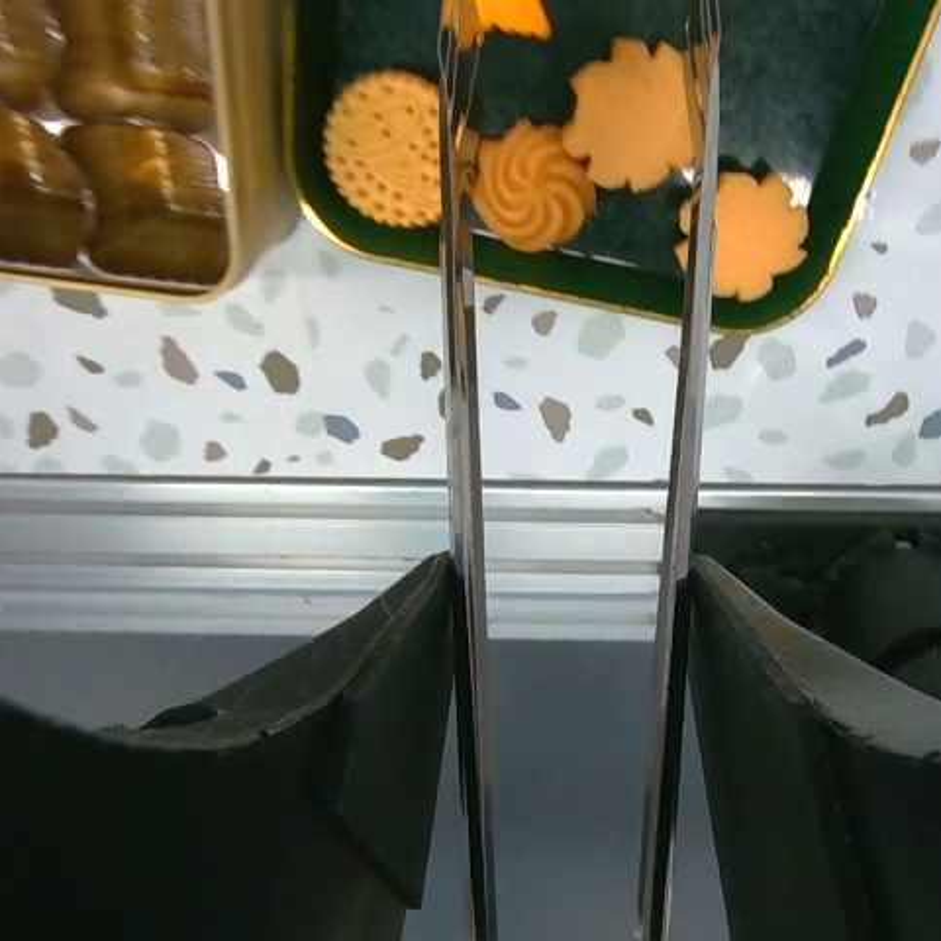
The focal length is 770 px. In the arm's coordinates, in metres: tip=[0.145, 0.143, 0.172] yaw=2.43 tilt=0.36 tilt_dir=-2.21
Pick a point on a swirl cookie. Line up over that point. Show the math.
Swirl cookie: pixel (534, 195)
Spot straight below the gripper: (588, 313)
Gap right in the image ~ -0.017 m
Gap up in the image ~ 0.046 m
Image right, in the arm's axes = (cos(yaw), sin(yaw)) = (cos(2.43), sin(2.43)) = (-0.757, 0.653)
Image up, in the arm's axes = (-sin(yaw), cos(yaw)) = (-0.653, -0.757)
Move = gap right * image right + gap up * image up = -0.017 * (-0.757, 0.653) + 0.046 * (-0.653, -0.757) = (-0.017, -0.046) m
New position = tip + move = (0.145, 0.143) + (-0.017, -0.046) = (0.128, 0.097) m
Length of the move = sqrt((-0.017)**2 + (-0.046)**2) = 0.049 m
Already lined up (within 0.02 m)? 0.049 >= 0.02, so no
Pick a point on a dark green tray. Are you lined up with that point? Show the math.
Dark green tray: pixel (818, 73)
Spot straight below the gripper: (588, 313)
Gap right in the image ~ 0.073 m
Gap up in the image ~ 0.080 m
Image right, in the arm's axes = (cos(yaw), sin(yaw)) = (cos(2.43), sin(2.43)) = (-0.757, 0.653)
Image up, in the arm's axes = (-sin(yaw), cos(yaw)) = (-0.653, -0.757)
Move = gap right * image right + gap up * image up = 0.073 * (-0.757, 0.653) + 0.080 * (-0.653, -0.757) = (-0.108, -0.013) m
New position = tip + move = (0.145, 0.143) + (-0.108, -0.013) = (0.037, 0.130) m
Length of the move = sqrt((-0.108)**2 + (-0.013)**2) = 0.109 m
Lined up (within 0.02 m)? 0.109 >= 0.02, so no
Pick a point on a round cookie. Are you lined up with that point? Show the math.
Round cookie: pixel (381, 136)
Spot straight below the gripper: (588, 313)
Gap right in the image ~ -0.065 m
Gap up in the image ~ 0.064 m
Image right, in the arm's axes = (cos(yaw), sin(yaw)) = (cos(2.43), sin(2.43)) = (-0.757, 0.653)
Image up, in the arm's axes = (-sin(yaw), cos(yaw)) = (-0.653, -0.757)
Move = gap right * image right + gap up * image up = -0.065 * (-0.757, 0.653) + 0.064 * (-0.653, -0.757) = (0.007, -0.091) m
New position = tip + move = (0.145, 0.143) + (0.007, -0.091) = (0.152, 0.052) m
Length of the move = sqrt(0.007**2 + (-0.091)**2) = 0.091 m
Lined up (within 0.02 m)? 0.091 >= 0.02, so no
